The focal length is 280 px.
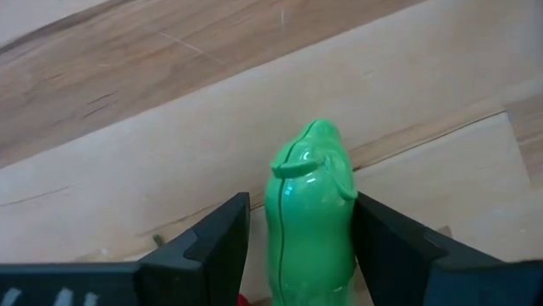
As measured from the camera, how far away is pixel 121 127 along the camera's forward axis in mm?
112

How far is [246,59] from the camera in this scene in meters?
0.11

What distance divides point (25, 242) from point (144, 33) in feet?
0.31

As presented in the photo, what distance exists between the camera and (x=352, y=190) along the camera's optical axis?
0.10 m

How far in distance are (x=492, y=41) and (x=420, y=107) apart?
0.04 meters

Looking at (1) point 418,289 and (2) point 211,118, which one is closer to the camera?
(1) point 418,289

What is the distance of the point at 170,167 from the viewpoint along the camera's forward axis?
114mm

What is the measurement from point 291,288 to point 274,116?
0.208ft

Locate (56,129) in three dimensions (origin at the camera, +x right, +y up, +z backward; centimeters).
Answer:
(-8.5, 0.9, -11.1)

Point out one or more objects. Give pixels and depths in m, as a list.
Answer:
- green pepper [310, 214]: 0.088 m

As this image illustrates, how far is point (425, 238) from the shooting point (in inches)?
2.70

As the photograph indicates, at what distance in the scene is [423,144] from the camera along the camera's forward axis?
11.8 cm

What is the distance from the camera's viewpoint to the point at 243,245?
0.300 ft

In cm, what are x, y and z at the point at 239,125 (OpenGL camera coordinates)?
(-1.3, 1.1, -11.4)

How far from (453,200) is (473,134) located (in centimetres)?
3.0

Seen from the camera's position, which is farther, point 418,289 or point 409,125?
point 409,125

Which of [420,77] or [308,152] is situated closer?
[308,152]

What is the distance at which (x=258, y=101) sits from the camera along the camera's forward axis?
0.12 metres
